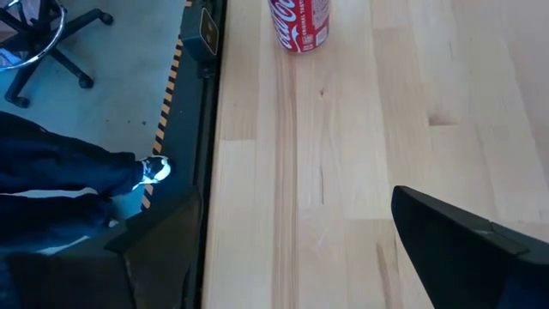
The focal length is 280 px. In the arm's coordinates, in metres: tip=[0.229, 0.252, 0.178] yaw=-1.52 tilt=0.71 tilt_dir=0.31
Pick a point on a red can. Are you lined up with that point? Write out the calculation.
Red can: at (300, 15)
Where the gripper would land if lowered vertically: (325, 230)
Error right in the picture ≈ -0.010 m
Error up in the picture ≈ 0.213 m
Picture right, in the arm's axes = (cos(yaw), sin(yaw)) = (cos(-1.52), sin(-1.52)) = (0.051, -0.999)
Picture up, in the arm's axes = (-sin(yaw), cos(yaw)) = (0.999, 0.051)
Move = error right × picture right + error up × picture up = -0.010 × (0.051, -0.999) + 0.213 × (0.999, 0.051) = (0.212, 0.021) m
New position = tip + move = (0.229, 0.252) + (0.212, 0.021) = (0.441, 0.273) m
Distance to move = √(0.212² + 0.021²) = 0.213 m
Lined up (within 0.02 m)? 0.213 ≥ 0.02, so no
